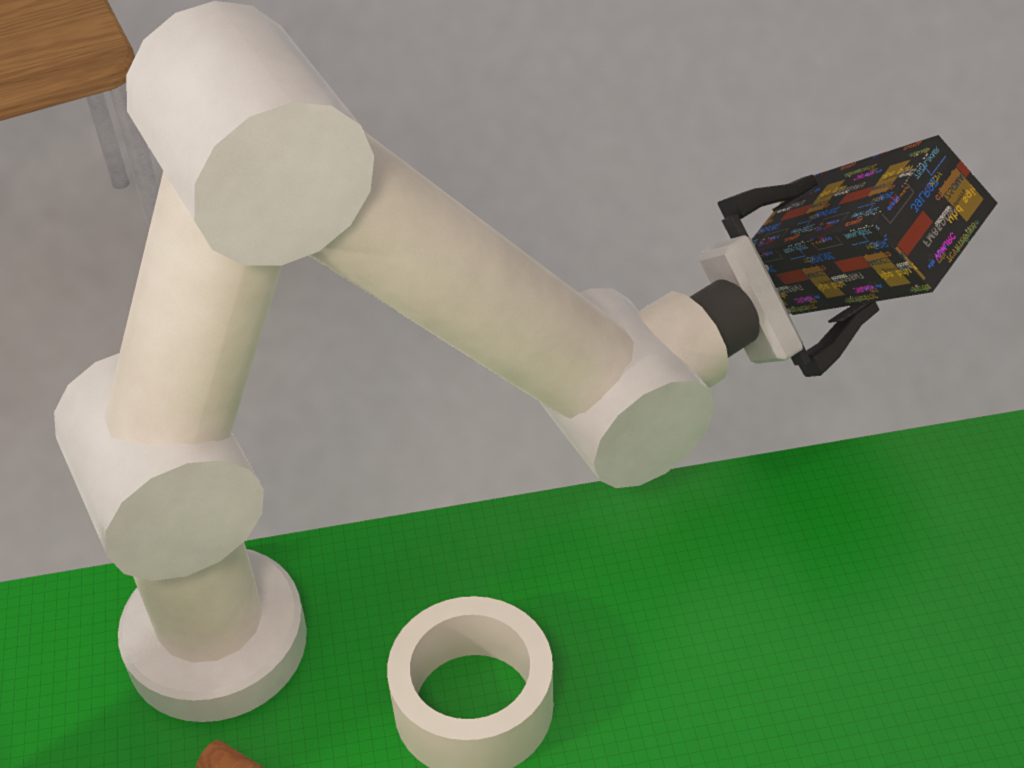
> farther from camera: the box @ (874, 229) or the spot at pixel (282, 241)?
box @ (874, 229)
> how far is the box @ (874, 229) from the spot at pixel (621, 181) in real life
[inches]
53.0
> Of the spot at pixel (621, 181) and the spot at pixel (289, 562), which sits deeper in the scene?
spot at pixel (621, 181)
